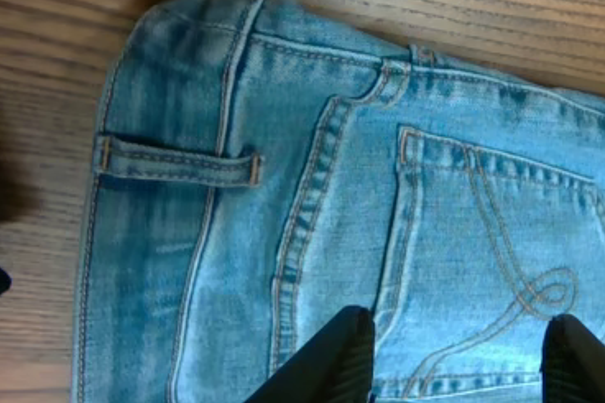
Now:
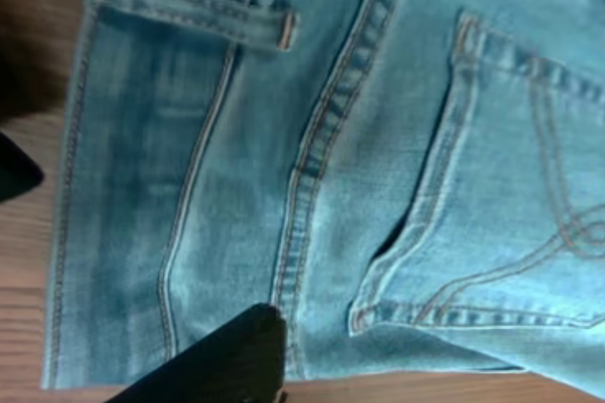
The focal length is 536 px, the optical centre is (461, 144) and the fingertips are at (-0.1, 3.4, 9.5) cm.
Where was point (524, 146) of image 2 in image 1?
[471, 229]
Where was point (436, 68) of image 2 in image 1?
[384, 177]
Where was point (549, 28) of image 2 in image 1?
[475, 129]
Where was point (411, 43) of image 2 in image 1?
[360, 160]
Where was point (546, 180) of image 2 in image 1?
[497, 255]
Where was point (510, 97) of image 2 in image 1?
[453, 190]
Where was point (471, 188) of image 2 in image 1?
[428, 273]
